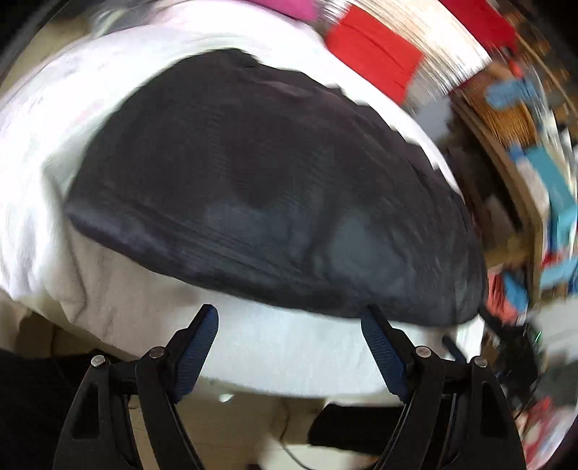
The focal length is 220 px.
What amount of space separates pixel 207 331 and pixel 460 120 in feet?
4.370

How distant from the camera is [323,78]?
39.5cm

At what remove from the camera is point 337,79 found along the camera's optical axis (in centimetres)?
43.1

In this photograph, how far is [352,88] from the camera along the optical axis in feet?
1.461

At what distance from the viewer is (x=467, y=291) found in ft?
0.725

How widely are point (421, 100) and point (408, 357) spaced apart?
4.004 ft

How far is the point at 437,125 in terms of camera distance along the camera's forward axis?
85.5 centimetres

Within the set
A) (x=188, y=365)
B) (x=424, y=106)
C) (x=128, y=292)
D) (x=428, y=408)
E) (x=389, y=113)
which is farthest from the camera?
(x=424, y=106)

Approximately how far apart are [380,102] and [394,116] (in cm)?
5.8

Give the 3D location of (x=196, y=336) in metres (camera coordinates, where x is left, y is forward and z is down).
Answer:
(0.039, 0.084, 0.038)

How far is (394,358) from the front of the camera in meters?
0.071

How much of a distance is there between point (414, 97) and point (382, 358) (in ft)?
3.972

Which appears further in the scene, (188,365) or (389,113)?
(389,113)

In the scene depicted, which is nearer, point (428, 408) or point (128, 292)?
point (428, 408)

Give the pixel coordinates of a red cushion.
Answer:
(375, 54)

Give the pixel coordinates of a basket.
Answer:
(512,119)

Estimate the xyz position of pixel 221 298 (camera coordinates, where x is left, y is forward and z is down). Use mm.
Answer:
(52, 165, 40)

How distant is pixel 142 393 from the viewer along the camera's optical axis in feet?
0.149

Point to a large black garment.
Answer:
[274,188]

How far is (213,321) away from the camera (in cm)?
10.6
